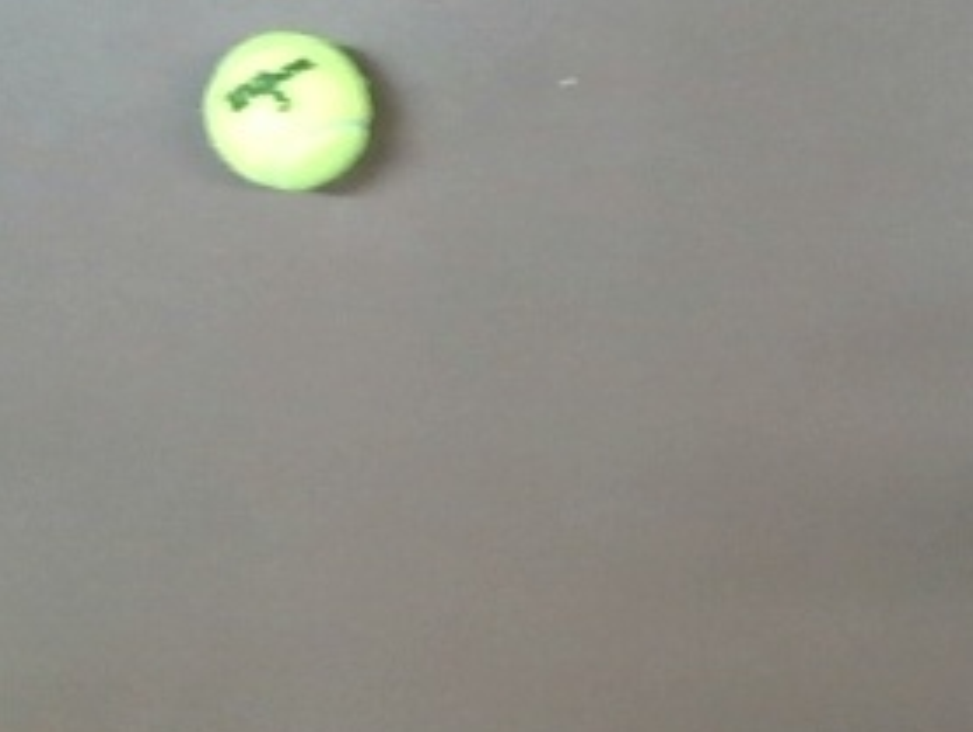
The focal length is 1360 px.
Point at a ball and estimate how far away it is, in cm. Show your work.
Location: (285, 103)
Edge pixels: (204, 112), (372, 112)
Span in the image = 372 - 204 = 168 px
Real span ≈ 7.1 cm
Depth = focal length × real span / span in the image = 1360 × 7.1 / 168 = 57.5 cm
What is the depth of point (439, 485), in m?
0.65
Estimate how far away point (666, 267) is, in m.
0.63
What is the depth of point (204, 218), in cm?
64.3
